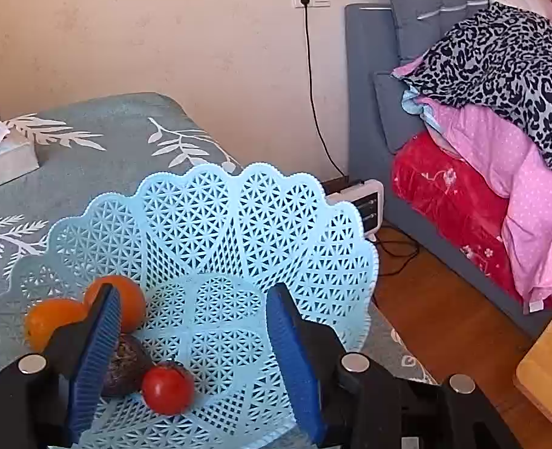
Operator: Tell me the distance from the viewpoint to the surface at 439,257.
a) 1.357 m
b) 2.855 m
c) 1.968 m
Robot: a
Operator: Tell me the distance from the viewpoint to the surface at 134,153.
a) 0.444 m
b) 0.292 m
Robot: a
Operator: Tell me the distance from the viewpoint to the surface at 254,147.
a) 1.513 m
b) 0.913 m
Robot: a
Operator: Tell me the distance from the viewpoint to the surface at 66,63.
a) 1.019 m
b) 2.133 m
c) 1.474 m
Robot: a
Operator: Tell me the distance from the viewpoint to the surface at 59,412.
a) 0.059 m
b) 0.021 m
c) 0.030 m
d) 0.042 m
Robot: a
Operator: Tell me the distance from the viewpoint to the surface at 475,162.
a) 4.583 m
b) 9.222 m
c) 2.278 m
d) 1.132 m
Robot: d
